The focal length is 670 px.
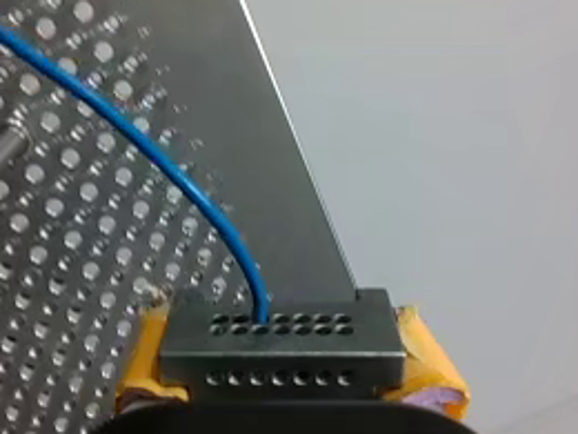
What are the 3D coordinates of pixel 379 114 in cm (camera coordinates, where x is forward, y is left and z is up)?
(40.0, -5.3, 6.0)

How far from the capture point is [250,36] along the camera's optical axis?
1.127 feet

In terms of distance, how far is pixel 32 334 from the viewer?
373 mm

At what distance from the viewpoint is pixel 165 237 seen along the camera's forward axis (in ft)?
1.21

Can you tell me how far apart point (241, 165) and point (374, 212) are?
97 millimetres

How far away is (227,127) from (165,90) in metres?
0.04

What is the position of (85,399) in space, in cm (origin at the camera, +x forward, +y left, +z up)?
(39.2, 12.1, -10.8)

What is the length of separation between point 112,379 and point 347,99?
0.707 ft

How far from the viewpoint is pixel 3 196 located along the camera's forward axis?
347 millimetres

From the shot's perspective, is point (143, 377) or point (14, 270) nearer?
point (143, 377)

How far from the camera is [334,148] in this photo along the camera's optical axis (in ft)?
1.31

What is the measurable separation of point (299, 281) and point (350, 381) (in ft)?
0.93

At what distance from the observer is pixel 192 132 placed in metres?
0.35

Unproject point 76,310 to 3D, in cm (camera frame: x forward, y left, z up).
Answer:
(37.6, 12.1, -5.3)

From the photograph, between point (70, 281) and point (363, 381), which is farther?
point (70, 281)

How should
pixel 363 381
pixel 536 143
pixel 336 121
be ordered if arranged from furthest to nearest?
pixel 536 143, pixel 336 121, pixel 363 381

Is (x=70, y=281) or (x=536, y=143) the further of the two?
(x=536, y=143)

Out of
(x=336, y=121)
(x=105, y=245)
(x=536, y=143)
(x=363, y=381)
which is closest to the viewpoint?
(x=363, y=381)

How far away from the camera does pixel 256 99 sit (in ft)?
1.16

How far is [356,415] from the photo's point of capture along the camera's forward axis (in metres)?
0.09

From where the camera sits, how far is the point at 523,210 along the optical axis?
1.432 feet

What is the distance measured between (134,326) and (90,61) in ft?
0.49
